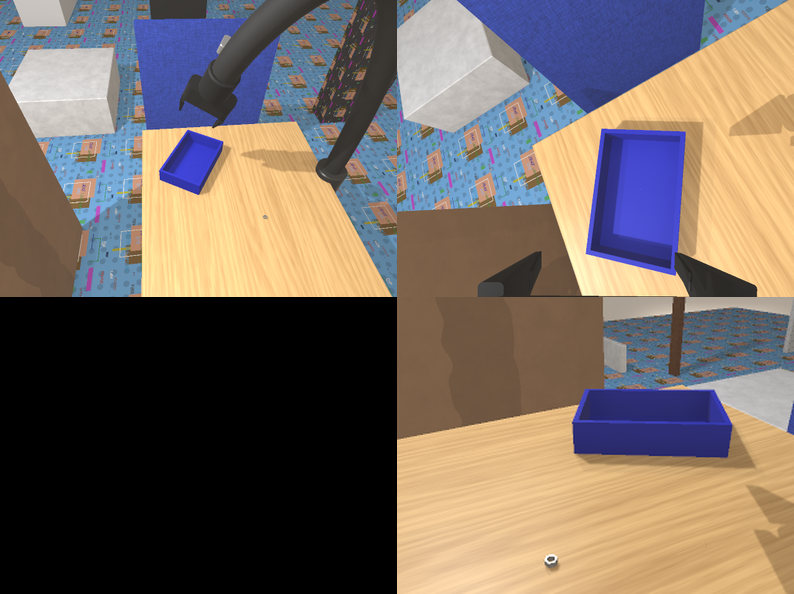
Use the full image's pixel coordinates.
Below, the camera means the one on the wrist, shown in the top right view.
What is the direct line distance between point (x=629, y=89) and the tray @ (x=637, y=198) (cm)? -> 82.9 cm
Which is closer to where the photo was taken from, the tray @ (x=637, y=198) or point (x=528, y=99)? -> the tray @ (x=637, y=198)
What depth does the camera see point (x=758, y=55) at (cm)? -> 35.7 cm
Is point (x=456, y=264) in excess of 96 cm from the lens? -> nope
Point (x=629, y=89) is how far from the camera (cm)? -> 111.6 cm
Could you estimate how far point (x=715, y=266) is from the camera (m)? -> 0.324 m
